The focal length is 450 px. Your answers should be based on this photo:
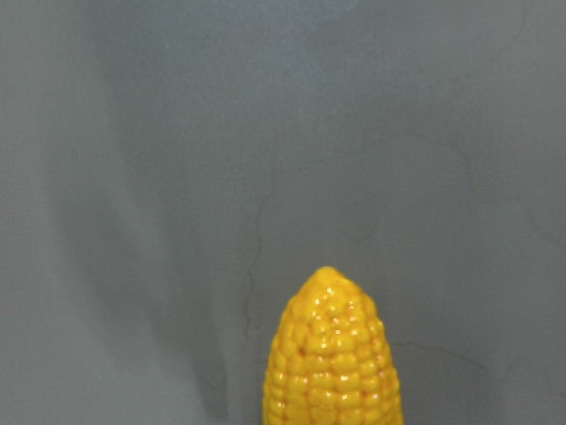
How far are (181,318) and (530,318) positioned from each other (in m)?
0.130

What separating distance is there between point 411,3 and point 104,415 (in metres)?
0.194

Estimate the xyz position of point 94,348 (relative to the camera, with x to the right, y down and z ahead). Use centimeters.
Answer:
(-7.3, 5.3, 17.3)

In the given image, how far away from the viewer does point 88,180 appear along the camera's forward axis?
0.169 metres

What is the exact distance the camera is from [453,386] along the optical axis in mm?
167

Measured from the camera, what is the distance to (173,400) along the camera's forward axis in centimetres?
17.3

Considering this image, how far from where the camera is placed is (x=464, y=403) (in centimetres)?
16.8

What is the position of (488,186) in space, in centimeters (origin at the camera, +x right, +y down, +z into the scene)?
(7.4, -0.9, 16.3)

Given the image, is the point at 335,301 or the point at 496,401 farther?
the point at 496,401

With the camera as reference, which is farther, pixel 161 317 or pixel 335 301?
pixel 161 317

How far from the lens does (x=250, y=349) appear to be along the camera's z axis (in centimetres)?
17.0

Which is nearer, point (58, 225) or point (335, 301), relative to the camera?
point (335, 301)

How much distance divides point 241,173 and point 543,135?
11.0cm

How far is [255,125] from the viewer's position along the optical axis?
165 mm

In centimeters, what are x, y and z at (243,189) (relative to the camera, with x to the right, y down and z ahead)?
(-1.5, -0.9, 16.7)

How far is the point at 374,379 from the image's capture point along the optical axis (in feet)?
0.423

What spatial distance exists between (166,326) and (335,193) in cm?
8.2

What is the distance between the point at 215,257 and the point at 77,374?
72 mm

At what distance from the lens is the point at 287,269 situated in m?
0.167

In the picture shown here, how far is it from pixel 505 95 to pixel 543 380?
0.106 meters

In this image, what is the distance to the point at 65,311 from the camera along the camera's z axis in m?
0.172
